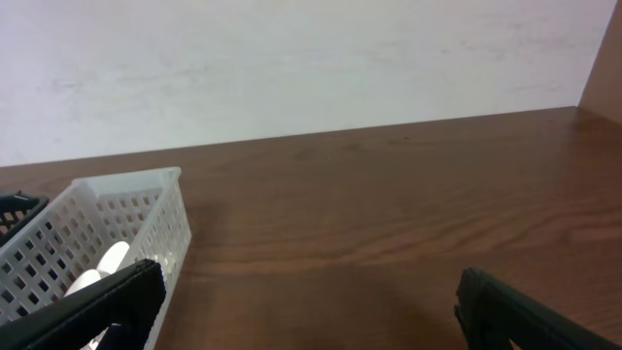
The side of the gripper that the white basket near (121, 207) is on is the left.
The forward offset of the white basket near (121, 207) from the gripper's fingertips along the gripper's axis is 9.0 inches.
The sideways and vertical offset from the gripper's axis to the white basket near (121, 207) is 8.2 inches to the left and 4.2 inches down.
